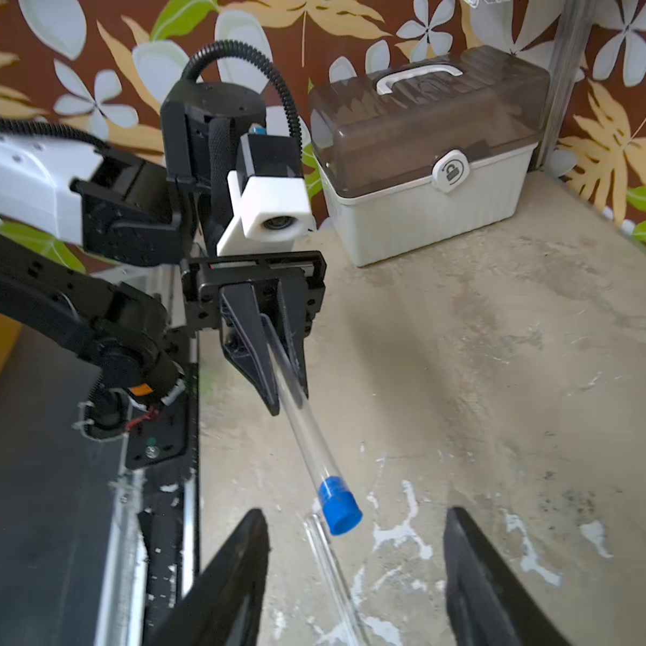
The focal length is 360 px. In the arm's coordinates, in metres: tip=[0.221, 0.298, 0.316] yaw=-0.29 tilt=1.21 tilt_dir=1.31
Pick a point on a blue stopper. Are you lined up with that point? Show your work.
Blue stopper: at (342, 514)
Going straight down, the gripper lands at: (375, 636)
Offset right in the picture ≈ -0.009 m
Offset up in the picture ≈ 0.022 m
Picture right, in the arm's axes = (cos(yaw), sin(yaw)) = (cos(-0.29), sin(-0.29)) = (0.958, -0.286)
Picture up, in the arm's axes = (-sin(yaw), cos(yaw)) = (0.286, 0.958)
Move = offset right × picture right + offset up × picture up = -0.009 × (0.958, -0.286) + 0.022 × (0.286, 0.958) = (-0.002, 0.024) m
Target = tip + move = (0.221, 0.298) + (-0.002, 0.024) = (0.219, 0.322) m
Distance to move = √((-0.002)² + 0.024²) = 0.024 m
Lined up (within 0.02 m)? 0.024 ≥ 0.02, so no
